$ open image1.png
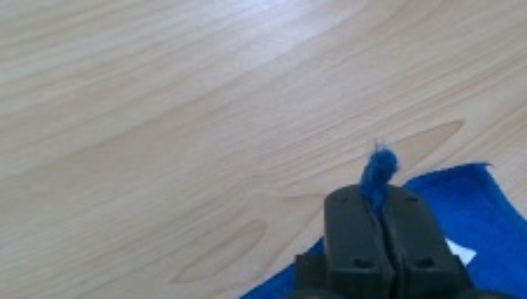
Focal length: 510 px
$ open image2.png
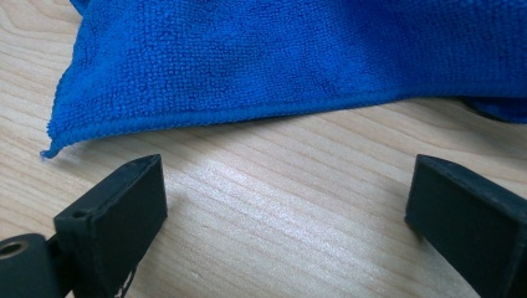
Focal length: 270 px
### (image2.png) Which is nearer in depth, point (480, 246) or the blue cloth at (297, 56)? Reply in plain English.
Point (480, 246) is nearer.

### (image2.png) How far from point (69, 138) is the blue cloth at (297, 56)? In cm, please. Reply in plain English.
They're about 10.3 centimetres apart.

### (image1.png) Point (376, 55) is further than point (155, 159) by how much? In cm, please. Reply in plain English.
I'd say 4.0 centimetres.

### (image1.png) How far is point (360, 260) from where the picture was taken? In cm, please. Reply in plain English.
It's 8.4 centimetres away.

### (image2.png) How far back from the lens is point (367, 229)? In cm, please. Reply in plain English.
10.4 centimetres from the camera.

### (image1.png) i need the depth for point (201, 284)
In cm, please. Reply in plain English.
I'd say 16.2 centimetres.

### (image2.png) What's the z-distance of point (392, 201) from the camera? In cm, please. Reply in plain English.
Approximately 10.8 centimetres.

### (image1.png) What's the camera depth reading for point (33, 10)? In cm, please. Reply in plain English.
23.9 centimetres, roughly.

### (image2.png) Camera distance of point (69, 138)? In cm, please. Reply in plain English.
Looks like 10.3 centimetres.

